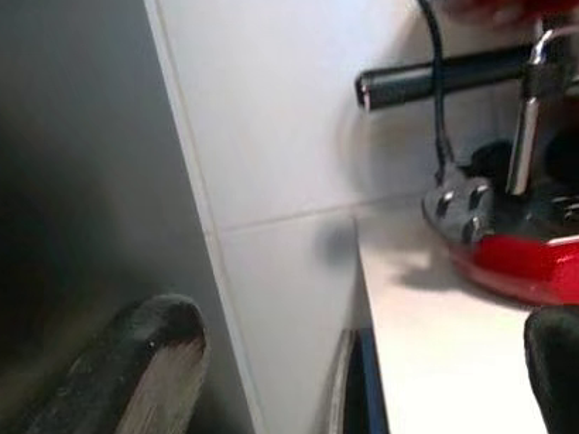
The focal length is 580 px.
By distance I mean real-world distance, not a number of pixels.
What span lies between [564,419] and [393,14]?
0.489 metres

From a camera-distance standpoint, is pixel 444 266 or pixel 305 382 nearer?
pixel 444 266

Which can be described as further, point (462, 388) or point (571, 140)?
point (571, 140)

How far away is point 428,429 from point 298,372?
37.2 centimetres

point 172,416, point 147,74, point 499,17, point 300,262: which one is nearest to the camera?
point 172,416

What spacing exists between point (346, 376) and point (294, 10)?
329mm

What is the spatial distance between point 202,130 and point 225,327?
187mm

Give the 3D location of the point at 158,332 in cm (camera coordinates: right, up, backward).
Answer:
(-1.9, -1.7, -8.2)

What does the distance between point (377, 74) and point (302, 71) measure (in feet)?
0.495

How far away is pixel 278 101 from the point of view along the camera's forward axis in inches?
21.41

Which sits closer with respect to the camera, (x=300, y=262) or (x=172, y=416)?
(x=172, y=416)

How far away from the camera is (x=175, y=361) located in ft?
0.284

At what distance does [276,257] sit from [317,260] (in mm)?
41

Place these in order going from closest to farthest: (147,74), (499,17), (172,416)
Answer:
1. (172,416)
2. (499,17)
3. (147,74)

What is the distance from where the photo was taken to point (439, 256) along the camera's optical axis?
477 millimetres

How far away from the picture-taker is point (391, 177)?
551 mm

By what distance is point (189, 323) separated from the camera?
93mm

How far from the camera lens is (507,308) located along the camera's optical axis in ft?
1.150

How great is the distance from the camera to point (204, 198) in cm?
56.7

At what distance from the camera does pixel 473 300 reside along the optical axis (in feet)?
1.225

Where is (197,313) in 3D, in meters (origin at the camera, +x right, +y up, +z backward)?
(-0.016, -0.017, -0.098)

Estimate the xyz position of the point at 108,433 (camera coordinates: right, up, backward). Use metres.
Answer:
(-0.020, -0.024, -0.063)

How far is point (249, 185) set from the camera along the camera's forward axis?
0.561 meters
